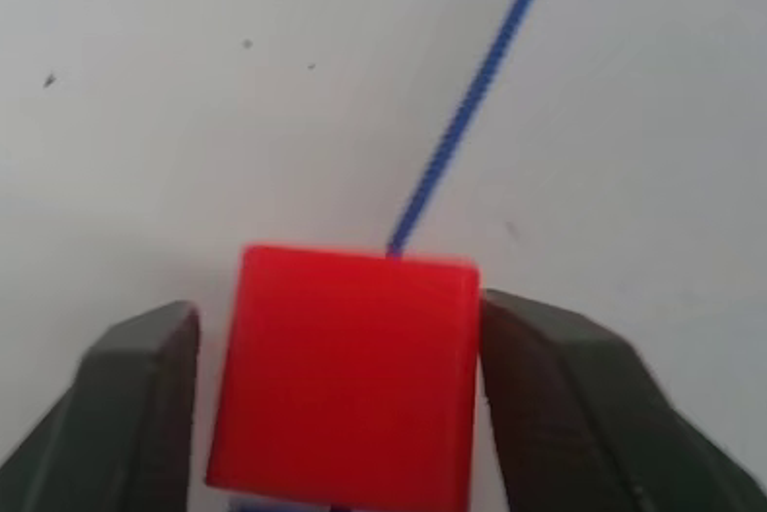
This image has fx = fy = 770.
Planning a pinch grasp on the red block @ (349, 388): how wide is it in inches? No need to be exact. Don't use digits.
One inch.
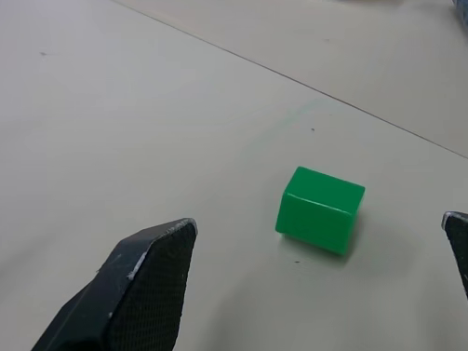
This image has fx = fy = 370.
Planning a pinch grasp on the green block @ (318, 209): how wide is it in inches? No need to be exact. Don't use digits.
One inch.
